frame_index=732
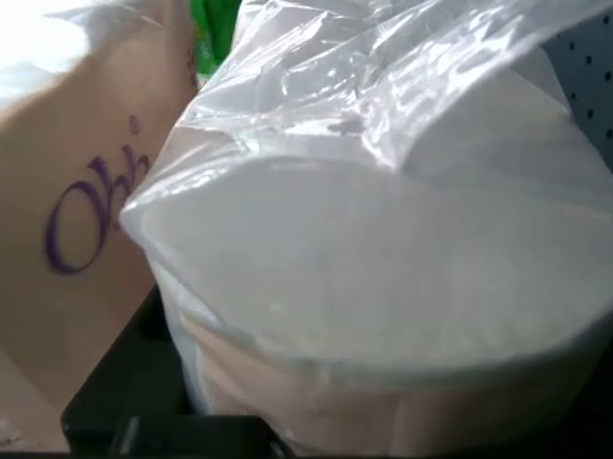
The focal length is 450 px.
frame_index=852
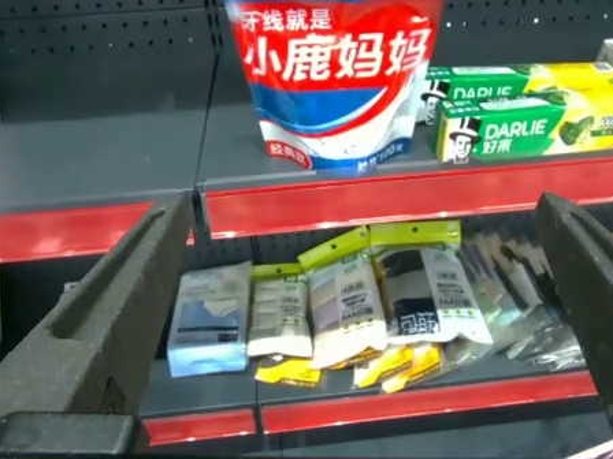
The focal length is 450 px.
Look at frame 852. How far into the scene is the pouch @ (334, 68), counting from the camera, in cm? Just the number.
32.3
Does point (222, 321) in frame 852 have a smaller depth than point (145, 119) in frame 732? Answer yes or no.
no
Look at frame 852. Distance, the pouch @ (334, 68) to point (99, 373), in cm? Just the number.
29.0
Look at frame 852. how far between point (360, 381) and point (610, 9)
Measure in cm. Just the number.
71.8
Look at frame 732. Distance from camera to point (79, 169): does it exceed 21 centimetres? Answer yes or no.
no
